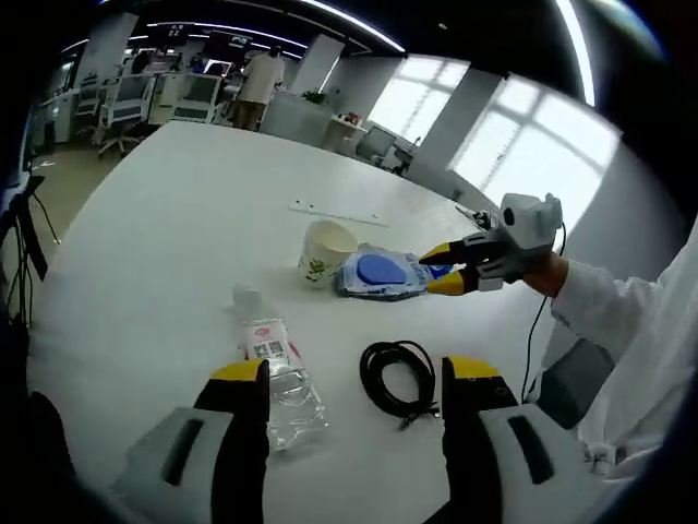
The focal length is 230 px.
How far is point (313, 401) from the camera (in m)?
0.172
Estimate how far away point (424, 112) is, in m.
3.028
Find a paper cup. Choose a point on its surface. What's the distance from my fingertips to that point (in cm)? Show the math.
Where the fingertips would meet: pixel (351, 348), depth: about 12.4 cm
Paper cup: pixel (323, 251), depth: about 28.5 cm
Ahead = object depth - fingertip depth = 28.5 - 12.4 = 16.1 cm
Right of the fingertips: about -3.8 cm
Down from the fingertips: about -6.1 cm
Straight-line distance = sqrt(ahead^2 + right^2 + down^2) = sqrt(16.1^2 + (-3.8)^2 + (-6.1)^2) = 17.6 cm
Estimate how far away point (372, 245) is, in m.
0.511
